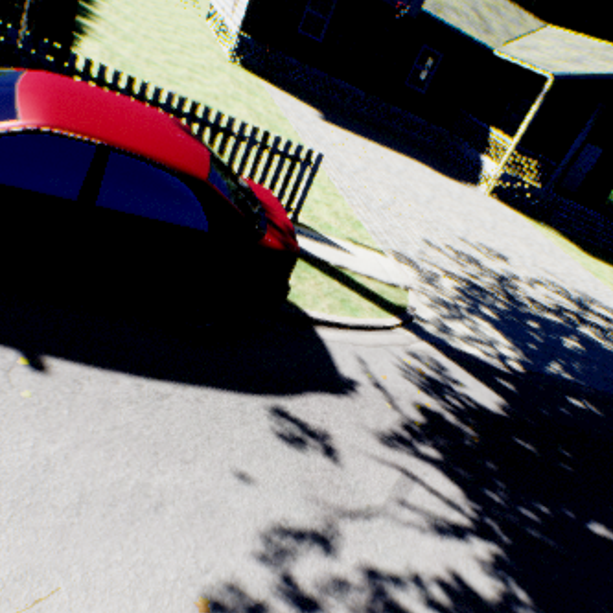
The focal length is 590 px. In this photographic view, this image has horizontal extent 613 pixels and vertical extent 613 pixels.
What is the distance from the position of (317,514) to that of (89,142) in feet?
11.9

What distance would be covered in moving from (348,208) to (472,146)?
16.7 m

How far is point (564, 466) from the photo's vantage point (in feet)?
23.3

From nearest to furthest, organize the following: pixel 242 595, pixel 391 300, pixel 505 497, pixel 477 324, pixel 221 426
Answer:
pixel 242 595
pixel 221 426
pixel 505 497
pixel 391 300
pixel 477 324

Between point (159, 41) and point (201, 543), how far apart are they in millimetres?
21022

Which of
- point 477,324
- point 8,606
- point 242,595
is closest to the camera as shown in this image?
point 8,606

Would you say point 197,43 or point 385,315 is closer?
point 385,315

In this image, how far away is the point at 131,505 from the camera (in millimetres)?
3943

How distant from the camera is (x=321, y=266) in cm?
936

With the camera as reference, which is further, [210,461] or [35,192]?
[35,192]

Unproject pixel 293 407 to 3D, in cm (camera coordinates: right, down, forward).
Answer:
(-13, 104, 584)

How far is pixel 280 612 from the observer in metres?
3.65

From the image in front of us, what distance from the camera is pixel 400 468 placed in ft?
18.6

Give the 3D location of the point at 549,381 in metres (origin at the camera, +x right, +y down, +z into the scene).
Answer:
(3.93, 1.26, 9.42)

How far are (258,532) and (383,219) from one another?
10.6 metres

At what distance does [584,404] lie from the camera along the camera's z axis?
9.24 meters

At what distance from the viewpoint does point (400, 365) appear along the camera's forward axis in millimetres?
7656

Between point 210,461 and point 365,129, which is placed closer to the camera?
point 210,461

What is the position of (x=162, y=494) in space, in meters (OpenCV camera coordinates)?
(-1.05, 1.38, 4.14)

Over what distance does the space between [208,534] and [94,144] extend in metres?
3.38

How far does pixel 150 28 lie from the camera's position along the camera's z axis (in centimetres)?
2325

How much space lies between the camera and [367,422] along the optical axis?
6.16 meters

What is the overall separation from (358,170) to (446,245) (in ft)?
14.3
